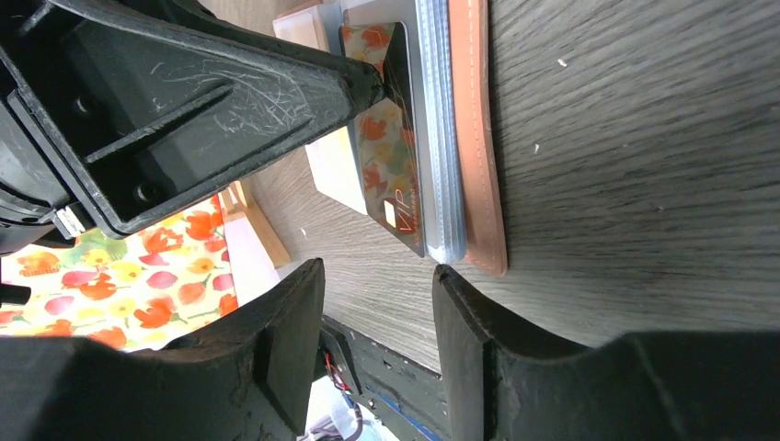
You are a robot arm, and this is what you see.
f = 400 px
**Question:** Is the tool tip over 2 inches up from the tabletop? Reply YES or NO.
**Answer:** NO

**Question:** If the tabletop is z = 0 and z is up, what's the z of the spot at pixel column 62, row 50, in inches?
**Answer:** 4

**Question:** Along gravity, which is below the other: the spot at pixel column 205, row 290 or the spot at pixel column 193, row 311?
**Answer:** spot at pixel column 205, row 290

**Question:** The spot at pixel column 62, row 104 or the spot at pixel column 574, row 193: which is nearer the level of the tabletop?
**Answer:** spot at pixel column 574, row 193

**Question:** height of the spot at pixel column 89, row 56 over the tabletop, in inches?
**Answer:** 4

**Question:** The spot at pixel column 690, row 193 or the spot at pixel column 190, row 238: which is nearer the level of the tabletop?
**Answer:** spot at pixel column 690, row 193

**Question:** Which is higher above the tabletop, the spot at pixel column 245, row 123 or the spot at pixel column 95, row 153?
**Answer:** spot at pixel column 95, row 153

